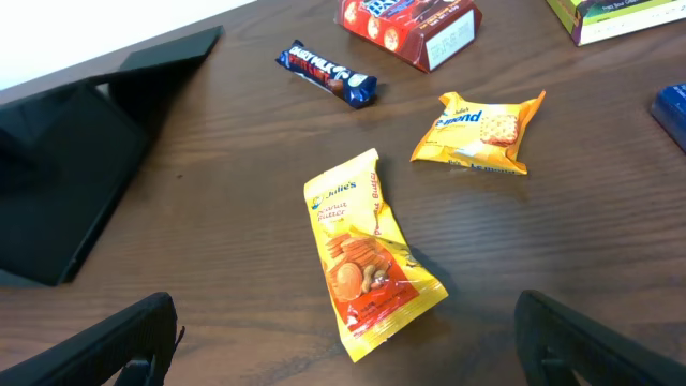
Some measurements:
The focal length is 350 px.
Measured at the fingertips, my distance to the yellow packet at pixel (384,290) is 103 mm.
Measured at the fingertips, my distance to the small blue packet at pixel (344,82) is 256 mm.
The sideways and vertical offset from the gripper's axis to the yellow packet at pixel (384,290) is 24 mm to the right and 59 mm down.
